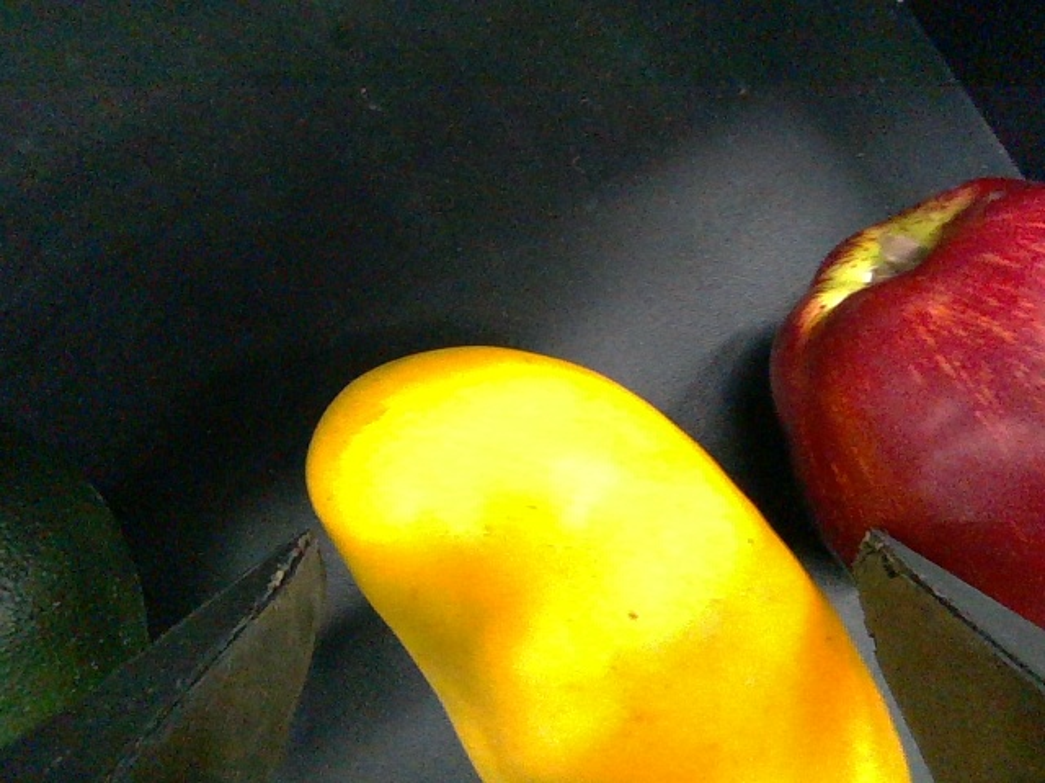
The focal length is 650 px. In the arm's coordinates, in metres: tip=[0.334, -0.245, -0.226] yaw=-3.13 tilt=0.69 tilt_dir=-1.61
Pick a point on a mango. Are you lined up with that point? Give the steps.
Mango: pixel (572, 606)
Where the gripper would land, going straight down: (574, 544)
Error right in the picture ≈ -0.002 m
Error up in the picture ≈ -0.008 m
Picture right, in the arm's axes = (cos(yaw), sin(yaw)) = (cos(-3.13), sin(-3.13)) = (-1.000, -0.012)
Picture up, in the arm's axes = (-sin(yaw), cos(yaw)) = (0.012, -1.000)
Move = error right × picture right + error up × picture up = -0.002 × (-1.000, -0.012) + (-0.008) × (0.012, -1.000) = (0.002, 0.008) m
New position = tip + move = (0.334, -0.245) + (0.002, 0.008) = (0.336, -0.237) m
Distance to move = √(0.002² + 0.008²) = 0.008 m
Lined up (within 0.02 m)? 0.008 < 0.02, so yes
